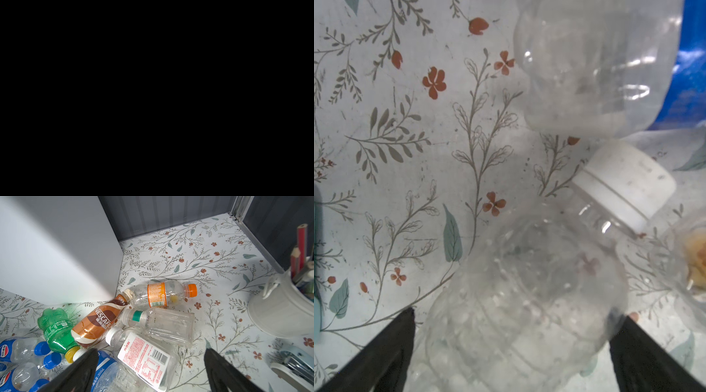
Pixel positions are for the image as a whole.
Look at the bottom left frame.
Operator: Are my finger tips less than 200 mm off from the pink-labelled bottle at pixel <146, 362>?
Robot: yes
